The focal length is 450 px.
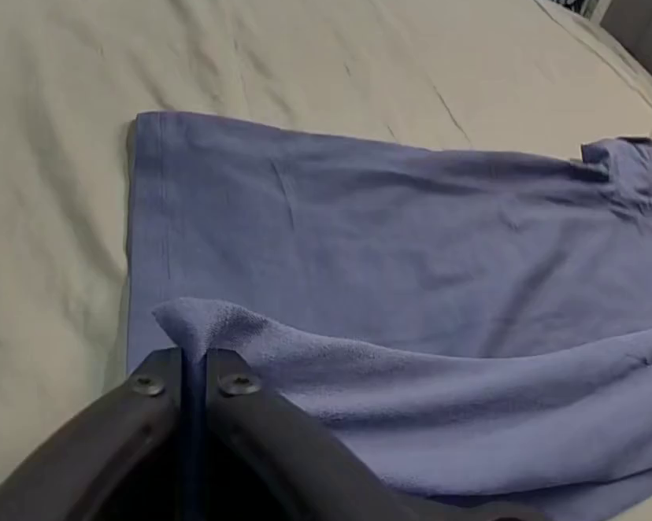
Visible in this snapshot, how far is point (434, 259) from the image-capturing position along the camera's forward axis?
0.950 ft

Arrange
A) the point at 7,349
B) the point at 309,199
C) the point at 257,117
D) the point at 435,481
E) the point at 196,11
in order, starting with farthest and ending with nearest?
1. the point at 196,11
2. the point at 257,117
3. the point at 309,199
4. the point at 435,481
5. the point at 7,349

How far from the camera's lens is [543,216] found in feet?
1.20

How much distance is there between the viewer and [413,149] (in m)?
0.34

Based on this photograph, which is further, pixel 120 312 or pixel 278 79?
pixel 278 79

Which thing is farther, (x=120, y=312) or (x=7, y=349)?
(x=120, y=312)

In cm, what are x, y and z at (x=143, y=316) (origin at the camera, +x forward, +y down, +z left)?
(19.7, 2.9, 8.3)

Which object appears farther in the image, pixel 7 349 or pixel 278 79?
pixel 278 79

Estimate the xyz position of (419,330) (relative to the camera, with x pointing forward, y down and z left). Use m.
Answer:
(0.254, 0.040, -0.053)

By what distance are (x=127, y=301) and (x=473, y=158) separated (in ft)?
0.94

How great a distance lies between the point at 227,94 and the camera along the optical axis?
316 millimetres

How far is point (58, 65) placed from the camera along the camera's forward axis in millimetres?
272

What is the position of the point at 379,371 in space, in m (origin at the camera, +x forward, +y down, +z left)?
(0.203, 0.050, -0.025)

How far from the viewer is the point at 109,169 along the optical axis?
239 mm

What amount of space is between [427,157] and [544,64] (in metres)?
0.46

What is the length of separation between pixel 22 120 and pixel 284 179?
0.18m

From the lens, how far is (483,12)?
2.230 ft

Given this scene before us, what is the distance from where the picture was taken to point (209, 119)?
0.936 ft

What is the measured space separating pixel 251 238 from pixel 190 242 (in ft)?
0.11

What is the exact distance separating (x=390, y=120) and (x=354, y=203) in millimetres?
118

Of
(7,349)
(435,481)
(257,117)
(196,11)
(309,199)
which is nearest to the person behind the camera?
(7,349)

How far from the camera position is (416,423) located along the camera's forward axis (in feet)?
0.68

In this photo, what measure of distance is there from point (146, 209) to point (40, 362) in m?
0.10
